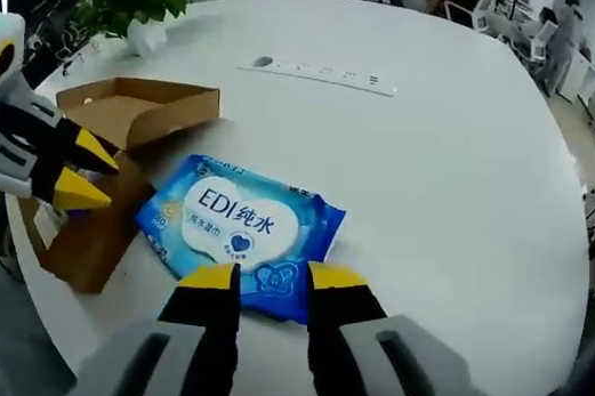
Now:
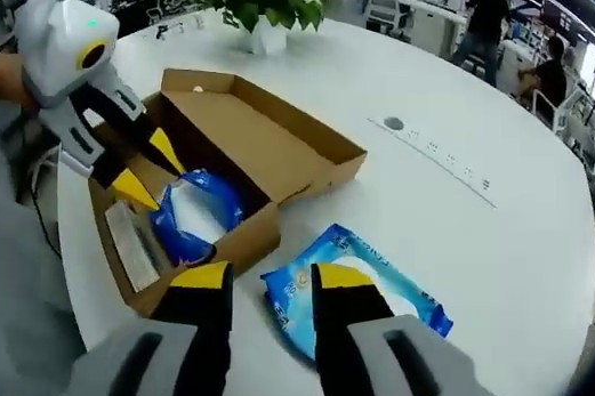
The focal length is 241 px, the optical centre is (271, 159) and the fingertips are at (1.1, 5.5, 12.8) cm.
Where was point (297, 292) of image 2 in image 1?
[167, 223]
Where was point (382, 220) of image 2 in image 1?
[248, 143]
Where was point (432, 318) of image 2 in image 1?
[316, 213]
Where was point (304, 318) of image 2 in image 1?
[179, 246]
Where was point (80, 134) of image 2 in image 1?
[9, 149]
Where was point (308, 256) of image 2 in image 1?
[170, 188]
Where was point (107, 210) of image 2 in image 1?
[35, 216]
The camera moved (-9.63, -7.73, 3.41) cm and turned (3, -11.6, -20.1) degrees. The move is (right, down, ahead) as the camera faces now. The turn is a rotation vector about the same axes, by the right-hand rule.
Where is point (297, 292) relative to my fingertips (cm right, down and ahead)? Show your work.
In image 1: (167, 223)
Lens distortion: too large to triangulate
Estimated depth: about 18.9 cm
Right of the camera: about 2.3 cm
Down from the camera: about 11.8 cm
Offset = (right, down, depth) - fingertips = (2.3, 11.8, 18.9) - (1.1, 5.5, 12.8) = (1.2, 6.3, 6.1) cm
Between the fingers? no
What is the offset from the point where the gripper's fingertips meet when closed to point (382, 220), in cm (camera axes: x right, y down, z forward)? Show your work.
In image 1: (248, 143)
Lens distortion: too large to triangulate
Estimated depth: about 27.4 cm
Right of the camera: about 13.9 cm
Down from the camera: about 7.8 cm
Offset = (right, down, depth) - fingertips = (13.9, 7.8, 27.4) - (1.1, 5.5, 12.8) = (12.8, 2.3, 14.6) cm
Between the fingers? no
